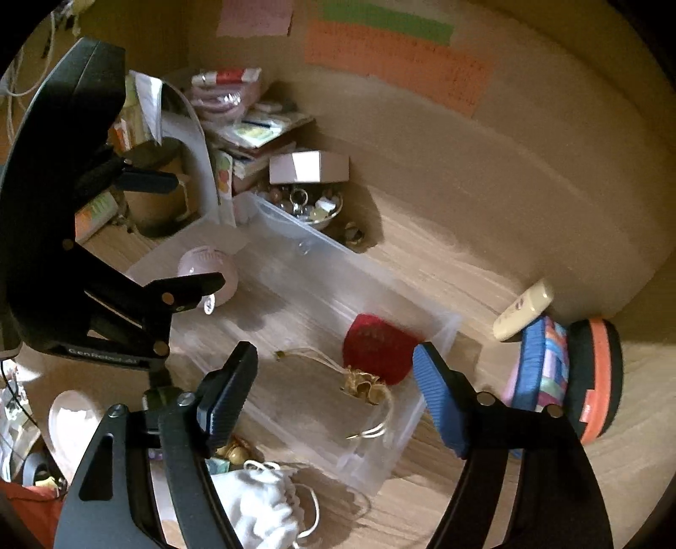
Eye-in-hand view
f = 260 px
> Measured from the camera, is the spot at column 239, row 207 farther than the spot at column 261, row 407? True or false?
true
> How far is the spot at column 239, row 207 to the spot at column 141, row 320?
205 mm
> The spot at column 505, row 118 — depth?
179 mm
